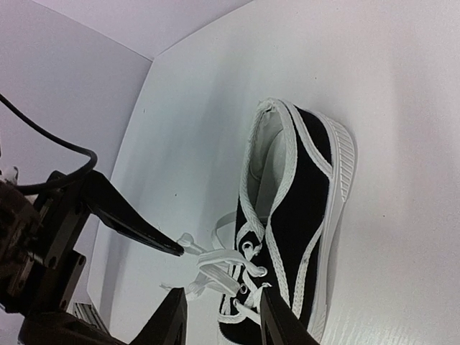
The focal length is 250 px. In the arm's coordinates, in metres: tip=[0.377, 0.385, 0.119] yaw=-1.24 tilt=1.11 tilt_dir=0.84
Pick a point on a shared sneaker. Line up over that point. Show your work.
Shared sneaker: at (299, 157)
Spot straight below the gripper: (302, 288)
Gap right in the picture ≈ 0.018 m
Gap up in the picture ≈ 0.077 m
Picture right, in the arm's axes = (cos(yaw), sin(yaw)) = (cos(-1.24), sin(-1.24)) = (0.325, -0.946)
Picture up, in the arm's axes = (-sin(yaw), cos(yaw)) = (0.946, 0.325)
Move = gap right × picture right + gap up × picture up = 0.018 × (0.325, -0.946) + 0.077 × (0.946, 0.325) = (0.079, 0.008) m
Goal = tip + move = (0.377, 0.385) + (0.079, 0.008) = (0.456, 0.393) m
Length of the move = √(0.079² + 0.008²) = 0.079 m
Lined up before moving (within 0.02 m)? 0.079 ≥ 0.02, so no
